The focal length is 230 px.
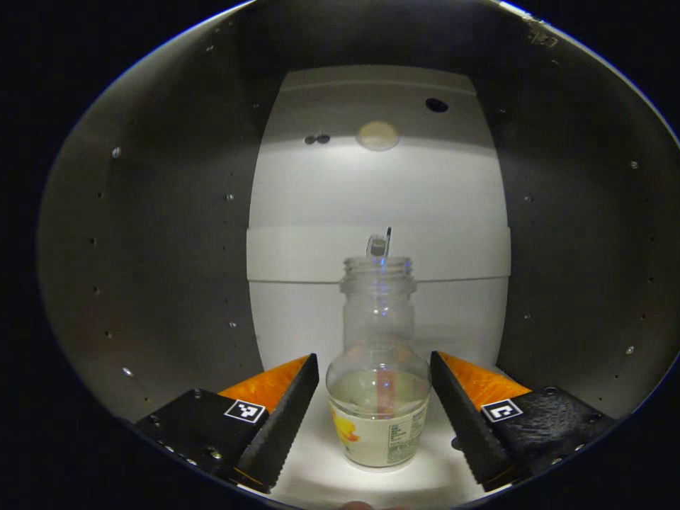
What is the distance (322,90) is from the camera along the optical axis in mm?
276

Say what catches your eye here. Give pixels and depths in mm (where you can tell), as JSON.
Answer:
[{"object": "bottle", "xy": [379, 382]}, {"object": "pale back panel", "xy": [379, 184], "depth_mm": 248}, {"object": "cabinet", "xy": [162, 234]}]

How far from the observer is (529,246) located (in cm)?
18.0

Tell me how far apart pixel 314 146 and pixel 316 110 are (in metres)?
0.083

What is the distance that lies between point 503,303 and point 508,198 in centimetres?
15.2

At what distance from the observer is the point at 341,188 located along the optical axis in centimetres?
25.3

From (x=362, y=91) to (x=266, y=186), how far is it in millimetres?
229

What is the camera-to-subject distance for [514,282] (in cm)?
20.6

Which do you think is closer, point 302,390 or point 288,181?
point 302,390

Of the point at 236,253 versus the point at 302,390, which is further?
the point at 236,253

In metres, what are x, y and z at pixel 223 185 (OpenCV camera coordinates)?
(-0.131, -0.084, 0.215)

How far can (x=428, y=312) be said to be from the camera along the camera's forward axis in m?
0.228

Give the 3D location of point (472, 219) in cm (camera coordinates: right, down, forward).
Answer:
(15.4, -4.8, 23.1)

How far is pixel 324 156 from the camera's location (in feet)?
0.854

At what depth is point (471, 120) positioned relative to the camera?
244 mm

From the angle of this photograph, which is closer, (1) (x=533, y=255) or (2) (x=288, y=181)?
(1) (x=533, y=255)

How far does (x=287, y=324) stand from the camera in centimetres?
24.8

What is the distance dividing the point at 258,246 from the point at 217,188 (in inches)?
3.58
